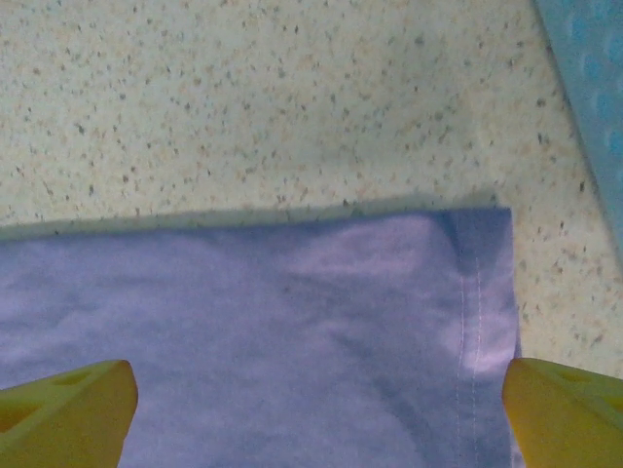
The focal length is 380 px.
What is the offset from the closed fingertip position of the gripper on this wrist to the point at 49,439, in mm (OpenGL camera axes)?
(-48, -1, 27)

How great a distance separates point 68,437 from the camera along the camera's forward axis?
2.80 inches

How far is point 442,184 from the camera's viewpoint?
168 mm

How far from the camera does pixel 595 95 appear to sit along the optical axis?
5.63 inches

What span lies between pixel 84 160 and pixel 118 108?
1.27 inches

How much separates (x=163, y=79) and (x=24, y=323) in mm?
148

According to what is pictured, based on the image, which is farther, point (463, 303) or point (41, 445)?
point (463, 303)

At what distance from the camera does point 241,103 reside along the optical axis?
182 millimetres

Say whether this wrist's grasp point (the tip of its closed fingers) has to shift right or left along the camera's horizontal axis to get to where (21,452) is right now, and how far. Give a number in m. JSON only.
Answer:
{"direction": "left", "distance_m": 0.048}

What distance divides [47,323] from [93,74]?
0.132m

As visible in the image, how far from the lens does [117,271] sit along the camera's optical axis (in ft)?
0.633

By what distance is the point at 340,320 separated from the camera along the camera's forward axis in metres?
0.175

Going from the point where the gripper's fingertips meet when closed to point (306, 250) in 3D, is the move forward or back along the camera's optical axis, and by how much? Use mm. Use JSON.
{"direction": "forward", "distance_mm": 84}

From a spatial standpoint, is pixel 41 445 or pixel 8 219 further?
pixel 8 219

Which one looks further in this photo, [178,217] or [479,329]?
[178,217]

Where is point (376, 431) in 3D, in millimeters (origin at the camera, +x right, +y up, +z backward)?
(29, -88, -172)

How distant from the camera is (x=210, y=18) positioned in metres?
0.185

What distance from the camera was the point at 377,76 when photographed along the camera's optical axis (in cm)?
17.2

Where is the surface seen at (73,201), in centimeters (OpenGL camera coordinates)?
(-12.5, 1.9, -19.7)

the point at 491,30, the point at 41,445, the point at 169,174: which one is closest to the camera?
the point at 41,445

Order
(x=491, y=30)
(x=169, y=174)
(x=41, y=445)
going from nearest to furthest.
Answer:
(x=41, y=445)
(x=491, y=30)
(x=169, y=174)

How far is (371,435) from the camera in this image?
0.173 meters

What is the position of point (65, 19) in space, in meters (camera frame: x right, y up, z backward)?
(-0.129, 0.114, -0.197)

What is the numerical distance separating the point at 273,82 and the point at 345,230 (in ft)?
0.256

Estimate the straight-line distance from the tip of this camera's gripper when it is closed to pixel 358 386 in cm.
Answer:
8.9

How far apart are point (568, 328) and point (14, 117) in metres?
0.291
